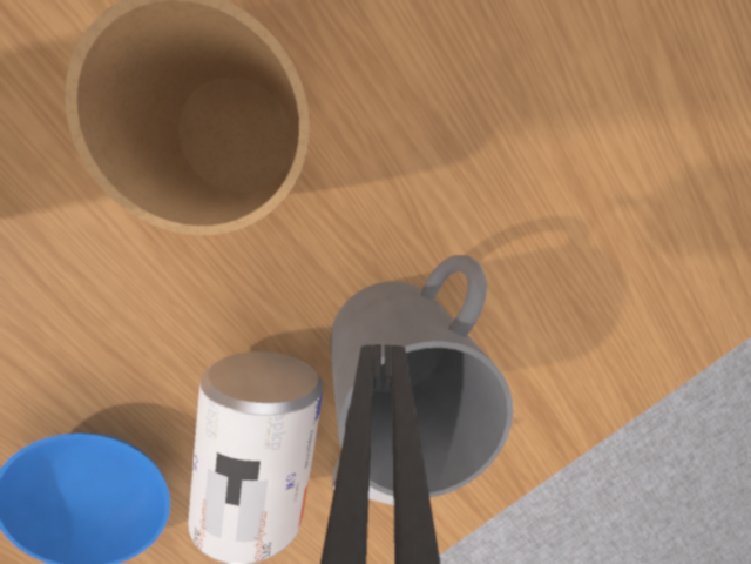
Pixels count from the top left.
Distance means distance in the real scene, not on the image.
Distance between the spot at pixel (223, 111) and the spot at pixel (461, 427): 234 millimetres
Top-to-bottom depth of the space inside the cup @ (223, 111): 97 millimetres
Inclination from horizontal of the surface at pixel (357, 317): 90 deg
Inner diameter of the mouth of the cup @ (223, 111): 80 millimetres
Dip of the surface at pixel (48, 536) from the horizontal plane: 52 deg
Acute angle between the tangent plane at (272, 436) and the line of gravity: 74 deg
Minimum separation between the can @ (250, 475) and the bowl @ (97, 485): 17 millimetres
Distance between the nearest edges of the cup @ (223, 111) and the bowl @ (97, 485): 164 millimetres
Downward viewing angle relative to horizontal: 72 deg
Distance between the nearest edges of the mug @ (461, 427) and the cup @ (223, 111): 81 millimetres
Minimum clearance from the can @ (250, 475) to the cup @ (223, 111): 95 millimetres
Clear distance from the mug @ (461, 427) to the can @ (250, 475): 8 millimetres
